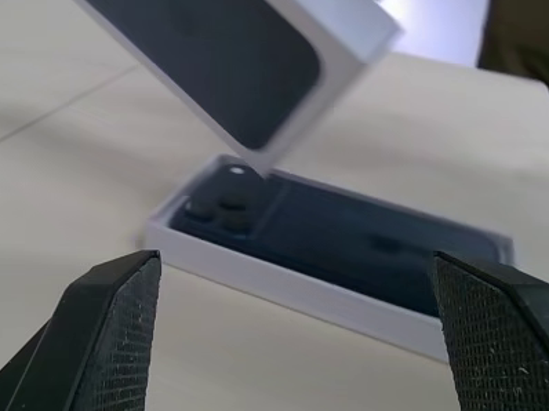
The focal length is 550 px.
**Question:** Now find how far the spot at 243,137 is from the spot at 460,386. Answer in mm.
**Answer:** 147 mm.

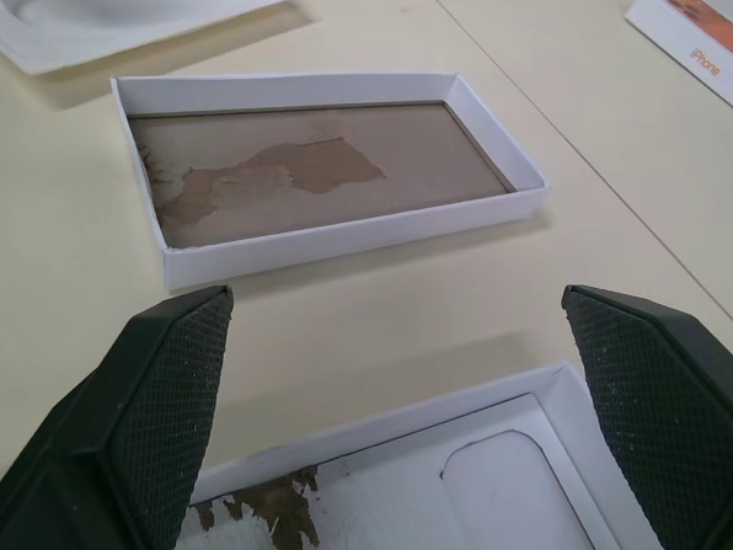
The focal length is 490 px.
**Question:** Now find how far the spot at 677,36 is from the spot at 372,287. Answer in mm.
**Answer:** 459 mm.

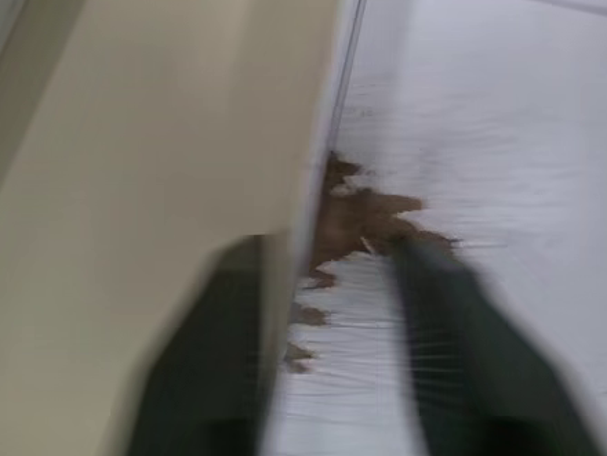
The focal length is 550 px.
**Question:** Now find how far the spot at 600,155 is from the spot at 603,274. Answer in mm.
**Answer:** 25 mm.

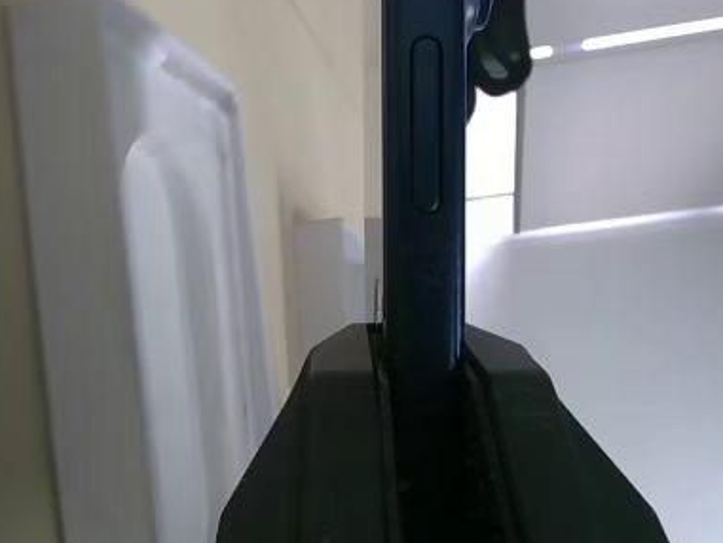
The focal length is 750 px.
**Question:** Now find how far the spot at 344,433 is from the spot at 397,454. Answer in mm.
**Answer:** 12 mm.

